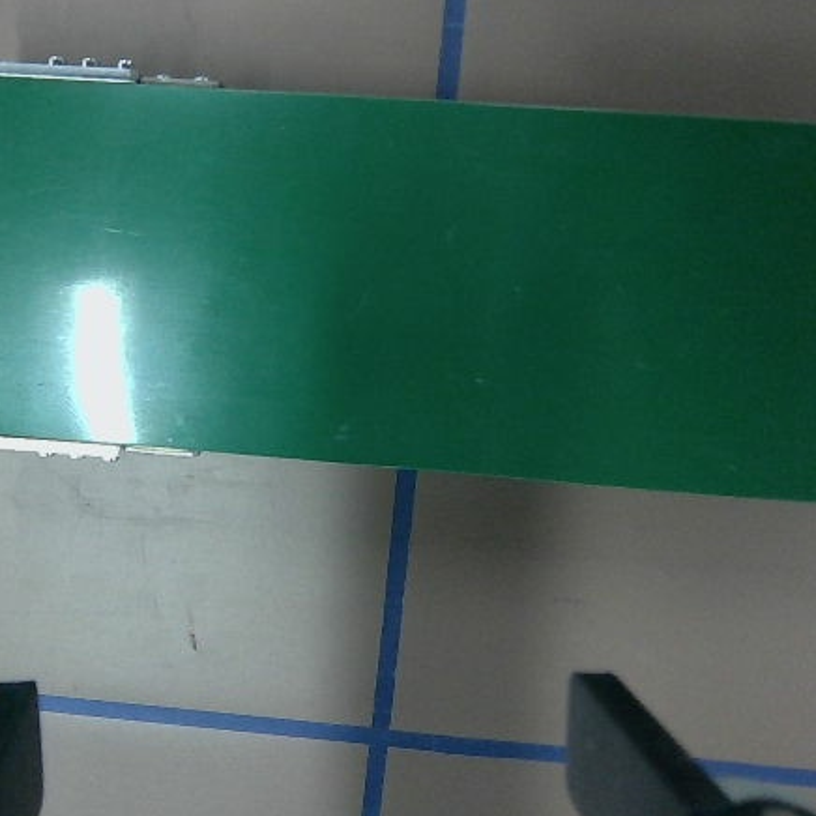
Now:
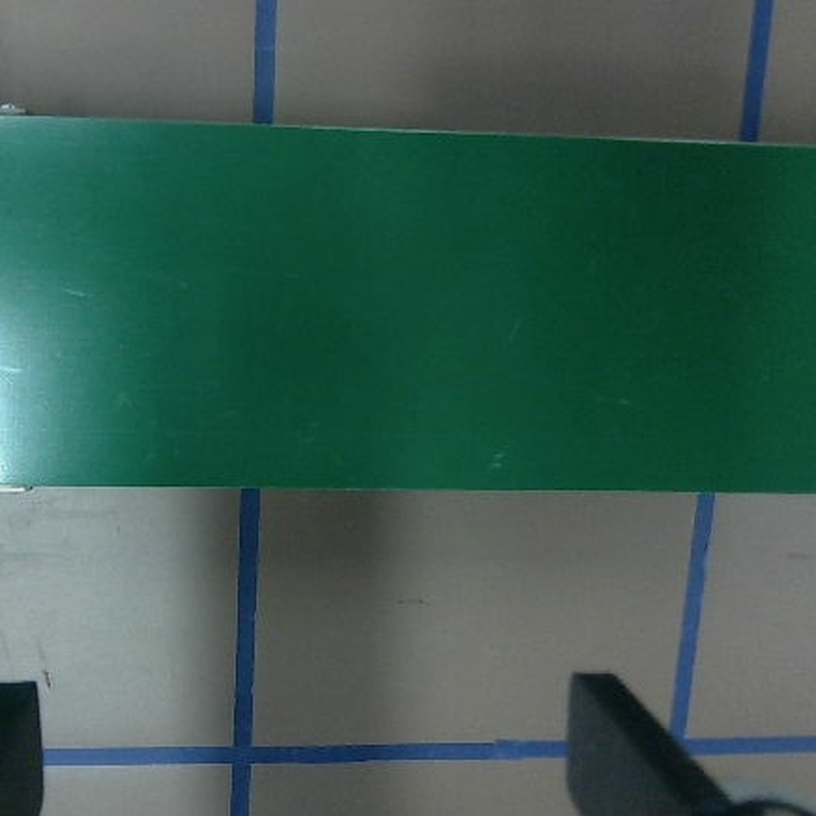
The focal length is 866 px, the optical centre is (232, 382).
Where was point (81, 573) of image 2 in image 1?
[232, 542]
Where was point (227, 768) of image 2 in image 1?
[362, 748]
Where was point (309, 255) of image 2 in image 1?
[492, 236]
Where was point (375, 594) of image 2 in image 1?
[528, 589]
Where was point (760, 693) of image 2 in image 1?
out of view
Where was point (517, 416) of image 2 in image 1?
[705, 415]
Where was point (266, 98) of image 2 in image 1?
[451, 75]
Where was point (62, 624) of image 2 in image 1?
[211, 589]
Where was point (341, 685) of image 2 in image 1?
[486, 679]
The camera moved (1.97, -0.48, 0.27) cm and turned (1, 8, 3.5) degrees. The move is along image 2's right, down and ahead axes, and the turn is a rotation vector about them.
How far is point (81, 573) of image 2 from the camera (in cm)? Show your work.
Same point in image 1: (232, 542)
Lens distortion: small
Without the rotation = (232, 542) rotated by (-1, -8, -3.5) degrees = (121, 563)
Shift in x = 121 - 81 = 40 px
Pixels from centre = 121 - 232 = -111 px
Depth = (focal length * move right - pixels from centre * move ahead) / shift = (866 * 1.97 - (-111) * 0.27) / 40 = (1706.02 - (-29.97)) / 40 = 1735.99 / 40 = 43.4 cm
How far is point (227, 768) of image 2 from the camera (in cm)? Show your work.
Same point in image 1: (362, 748)
Lens distortion: small
Without the rotation = (362, 748) rotated by (-1, -8, -3.5) degrees = (263, 756)
Shift in x = 263 - 227 = 36 px
Pixels from centre = 263 - 232 = 31 px
Depth = (focal length * move right - pixels from centre * move ahead) / shift = (866 * 1.97 - 31 * 0.27) / 36 = (1706.02 - 8.37) / 36 = 1697.65 / 36 = 47.2 cm
